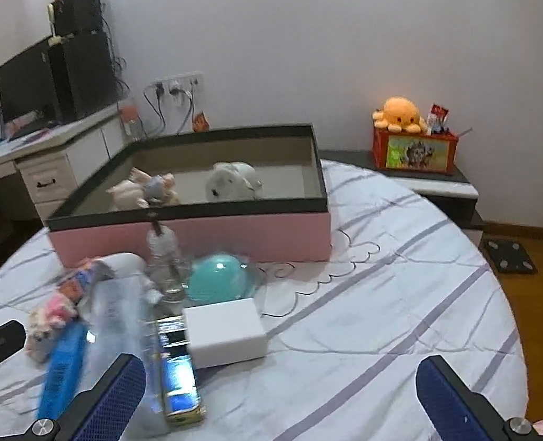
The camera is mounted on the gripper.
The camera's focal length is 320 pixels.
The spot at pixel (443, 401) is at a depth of 76 mm.
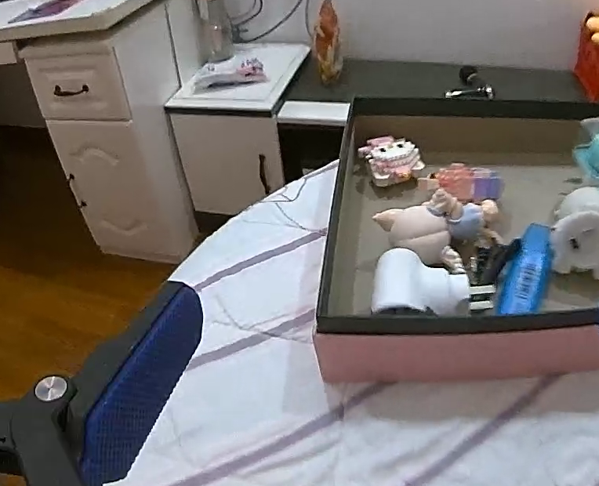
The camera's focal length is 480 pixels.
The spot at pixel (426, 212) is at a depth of 298 mm.
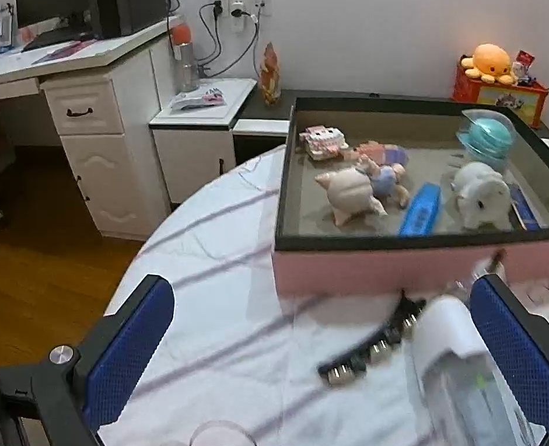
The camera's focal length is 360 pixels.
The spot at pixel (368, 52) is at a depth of 1205 mm.
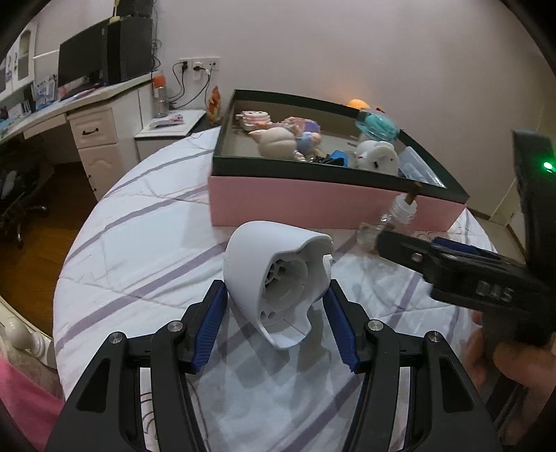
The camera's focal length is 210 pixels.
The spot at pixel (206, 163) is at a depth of 221 mm.
